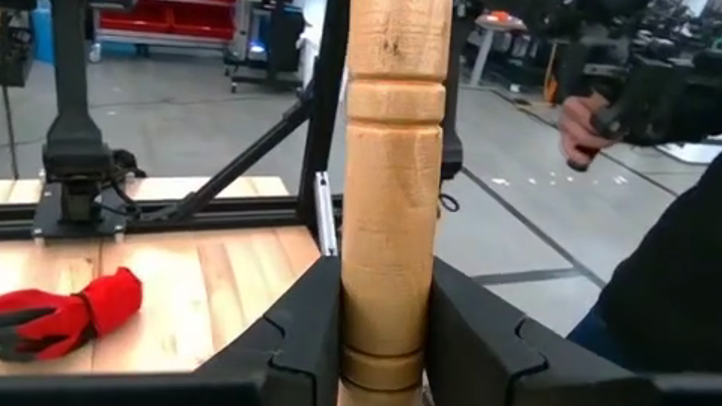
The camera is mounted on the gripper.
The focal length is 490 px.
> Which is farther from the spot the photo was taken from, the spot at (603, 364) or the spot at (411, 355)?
the spot at (411, 355)
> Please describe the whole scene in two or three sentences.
A black gripper holds an upright, light brown wooden cylinder with grooves cut around it, close to the camera. Behind it is a wooden tabletop with a black metal frame and a red and black glove-like item on the left. Beyond that is a workshop with a grey floor, equipment in the background, and part of a person in dark clothes on the right.
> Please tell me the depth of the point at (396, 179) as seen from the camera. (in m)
0.082 m
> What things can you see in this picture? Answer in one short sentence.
I can see a grooved wooden cylinder, black gripper fingers, a wooden tabletop, a black metal frame, a red and black glove-like item, a person's hand and workshop equipment.
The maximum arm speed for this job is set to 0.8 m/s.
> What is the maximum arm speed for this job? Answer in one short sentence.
The maximum arm speed is 0.8 m/s.
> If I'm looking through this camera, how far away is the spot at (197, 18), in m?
4.458 m
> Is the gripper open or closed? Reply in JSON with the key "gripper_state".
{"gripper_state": "closed"}
